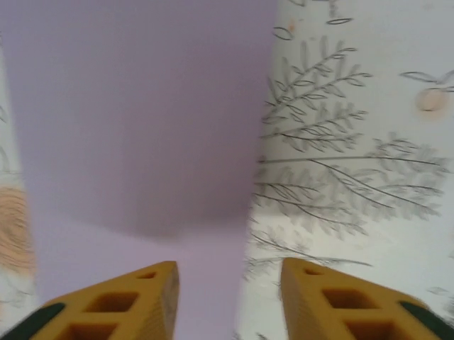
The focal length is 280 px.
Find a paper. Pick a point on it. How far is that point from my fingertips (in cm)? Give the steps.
Where the fingertips would meet: at (229, 273), depth ≈ 9.3 cm
Paper: at (142, 127), depth ≈ 10.9 cm
Ahead = object depth − fingertip depth = 10.9 − 9.3 = 1.6 cm
Right of the fingertips ≈ -3.4 cm
Down from the fingertips ≈ -5.1 cm
Total distance = √(ahead² + right² + down²) = √(1.6² + (-3.4)² + (-5.1)²) = 6.3 cm
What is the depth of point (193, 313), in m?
0.134
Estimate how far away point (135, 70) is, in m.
0.103
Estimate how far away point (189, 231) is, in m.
0.121
